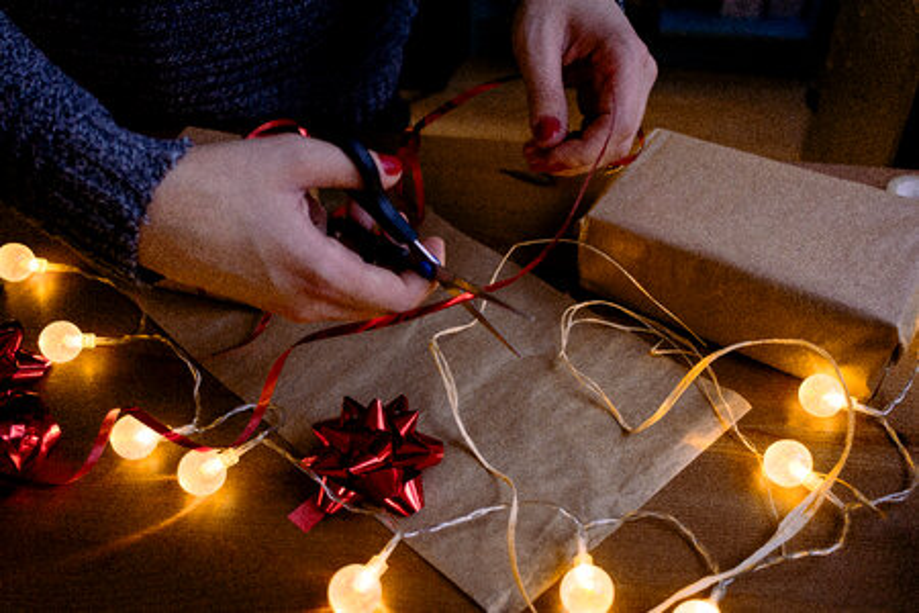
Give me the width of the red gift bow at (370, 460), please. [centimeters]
Just about 6.5 centimetres.
